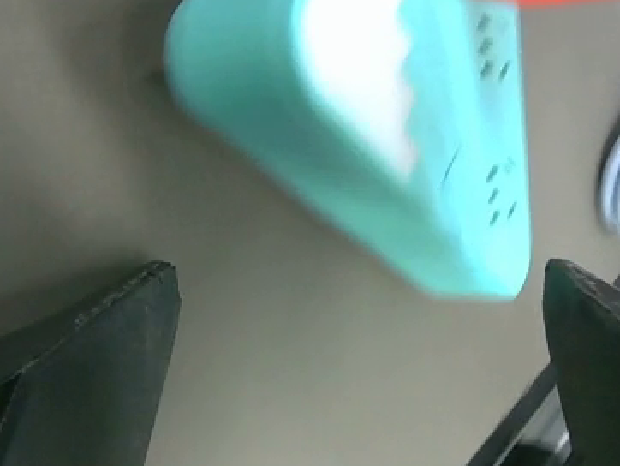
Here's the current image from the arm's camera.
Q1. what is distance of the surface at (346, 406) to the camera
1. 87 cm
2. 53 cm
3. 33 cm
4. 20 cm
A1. 4.

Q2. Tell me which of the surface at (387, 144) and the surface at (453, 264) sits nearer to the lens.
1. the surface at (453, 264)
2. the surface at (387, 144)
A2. 2.

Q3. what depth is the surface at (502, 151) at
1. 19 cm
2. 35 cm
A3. 1.

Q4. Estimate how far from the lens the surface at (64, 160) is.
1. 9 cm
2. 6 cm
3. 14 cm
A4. 3.

